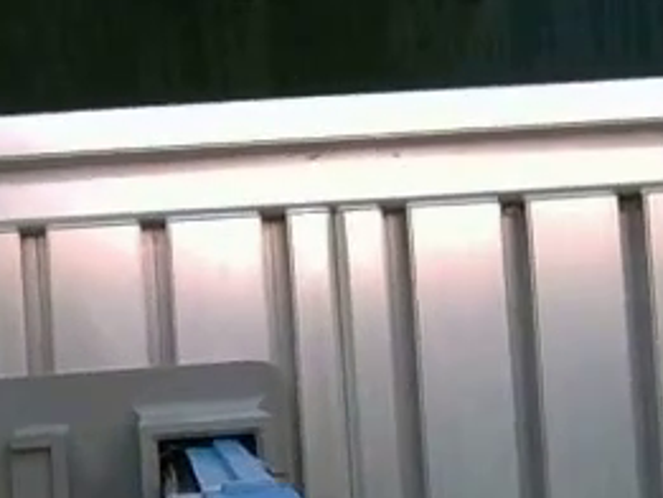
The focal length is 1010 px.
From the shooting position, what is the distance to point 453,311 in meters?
0.341

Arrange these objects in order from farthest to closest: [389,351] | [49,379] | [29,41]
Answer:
1. [29,41]
2. [389,351]
3. [49,379]

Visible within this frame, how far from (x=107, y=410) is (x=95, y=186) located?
7.3 centimetres

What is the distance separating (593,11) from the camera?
1.240 m

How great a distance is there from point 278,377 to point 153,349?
0.041m

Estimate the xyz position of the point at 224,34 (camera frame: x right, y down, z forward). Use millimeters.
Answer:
(-123, -243, 1154)

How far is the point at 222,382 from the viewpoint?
0.320m

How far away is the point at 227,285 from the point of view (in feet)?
1.079

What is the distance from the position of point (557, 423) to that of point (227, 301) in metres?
0.117

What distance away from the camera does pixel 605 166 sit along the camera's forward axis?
354mm

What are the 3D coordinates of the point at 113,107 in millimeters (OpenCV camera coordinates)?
(-248, -160, 1127)

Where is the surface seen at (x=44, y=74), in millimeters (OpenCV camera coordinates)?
(-324, -197, 1113)

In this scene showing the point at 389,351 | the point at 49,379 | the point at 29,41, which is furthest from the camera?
the point at 29,41

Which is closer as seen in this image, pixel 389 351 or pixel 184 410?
pixel 184 410

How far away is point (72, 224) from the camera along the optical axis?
0.323 metres

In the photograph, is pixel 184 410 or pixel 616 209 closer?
pixel 184 410

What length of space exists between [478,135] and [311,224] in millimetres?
64

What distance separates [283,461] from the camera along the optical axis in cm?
32.4

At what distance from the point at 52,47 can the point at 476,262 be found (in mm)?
886

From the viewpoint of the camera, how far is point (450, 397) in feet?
1.111

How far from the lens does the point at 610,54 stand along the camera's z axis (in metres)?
1.237

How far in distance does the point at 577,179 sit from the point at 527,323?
51 millimetres
